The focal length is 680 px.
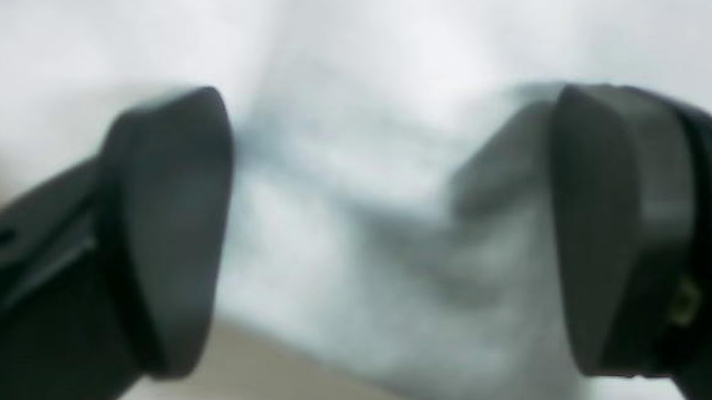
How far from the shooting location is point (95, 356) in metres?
0.086

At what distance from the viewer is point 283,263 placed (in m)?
0.137

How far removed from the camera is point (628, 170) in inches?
3.12

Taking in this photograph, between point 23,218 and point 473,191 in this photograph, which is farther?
point 473,191

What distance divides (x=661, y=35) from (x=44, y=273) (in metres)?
0.121

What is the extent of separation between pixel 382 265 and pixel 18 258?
0.073 meters

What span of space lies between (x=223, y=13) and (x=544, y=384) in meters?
0.098

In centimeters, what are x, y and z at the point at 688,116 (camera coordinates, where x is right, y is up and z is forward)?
(4.1, 1.0, 8.0)

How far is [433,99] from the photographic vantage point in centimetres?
12.6

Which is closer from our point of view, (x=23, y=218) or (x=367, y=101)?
(x=23, y=218)

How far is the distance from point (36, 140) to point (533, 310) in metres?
0.104

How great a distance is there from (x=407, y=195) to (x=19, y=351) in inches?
2.92

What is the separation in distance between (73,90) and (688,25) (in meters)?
0.126

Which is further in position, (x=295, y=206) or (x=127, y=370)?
(x=295, y=206)

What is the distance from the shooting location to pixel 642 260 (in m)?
0.076

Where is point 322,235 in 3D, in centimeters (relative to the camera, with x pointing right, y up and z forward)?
(-0.6, -0.7, 13.5)

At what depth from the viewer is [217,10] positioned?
134 mm

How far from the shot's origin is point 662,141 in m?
0.078

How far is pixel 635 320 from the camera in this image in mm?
81

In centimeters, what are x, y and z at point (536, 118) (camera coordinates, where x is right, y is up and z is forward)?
(3.5, 1.6, 12.7)

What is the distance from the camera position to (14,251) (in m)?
0.077
